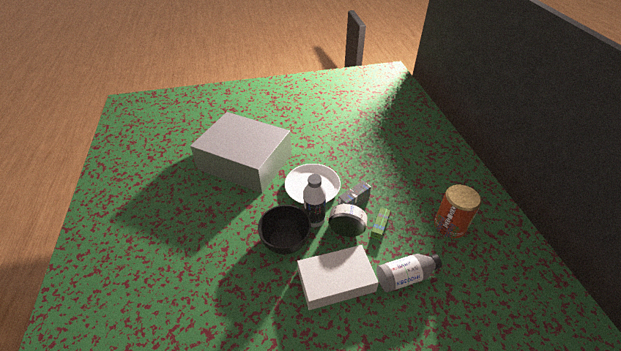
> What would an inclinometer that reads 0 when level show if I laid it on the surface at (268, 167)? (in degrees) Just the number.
90
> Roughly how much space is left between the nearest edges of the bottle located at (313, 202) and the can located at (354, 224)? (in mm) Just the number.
14
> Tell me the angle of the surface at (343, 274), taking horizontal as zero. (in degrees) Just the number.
0
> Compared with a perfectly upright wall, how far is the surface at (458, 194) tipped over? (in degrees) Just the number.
90
